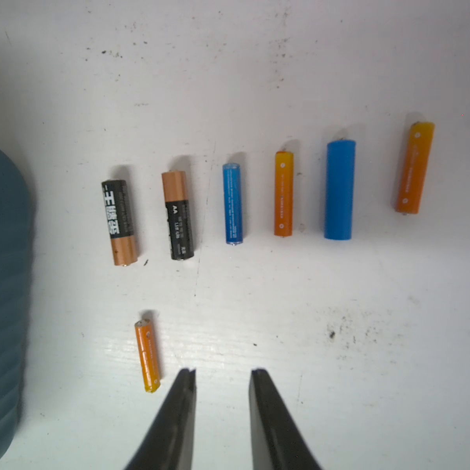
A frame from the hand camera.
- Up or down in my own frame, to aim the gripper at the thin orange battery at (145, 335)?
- down
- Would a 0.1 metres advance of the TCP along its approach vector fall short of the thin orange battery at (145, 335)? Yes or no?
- no
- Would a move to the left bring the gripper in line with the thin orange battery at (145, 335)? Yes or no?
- yes
